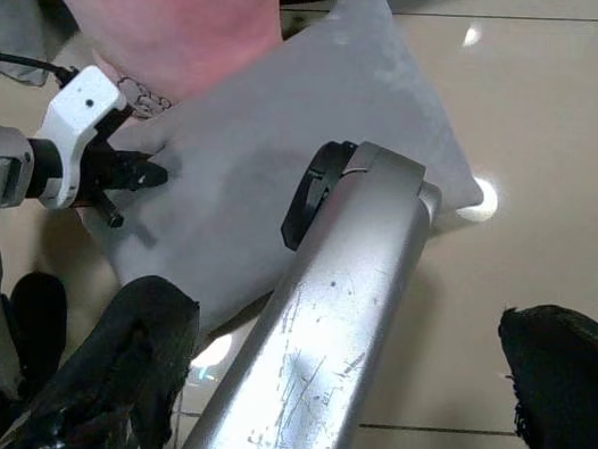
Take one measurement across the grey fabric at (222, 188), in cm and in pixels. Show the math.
Physical size ~ 39.9 cm
Opposite edges: (104, 250), (427, 84)
Size in pixels = sqrt((427 - 104)**2 + (250 - 84)**2) = 363 px
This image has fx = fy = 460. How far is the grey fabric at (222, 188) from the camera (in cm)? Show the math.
Distance = focal length * physical size / size in pixels = 460 * 39.9 / 363 = 50.6 cm
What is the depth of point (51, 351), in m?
0.520
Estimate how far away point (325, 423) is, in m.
0.168
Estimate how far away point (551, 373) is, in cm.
8.4
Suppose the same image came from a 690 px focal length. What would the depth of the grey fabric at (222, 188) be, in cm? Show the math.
Distance = focal length * physical size / size in pixels = 690 * 39.9 / 363 = 75.8 cm
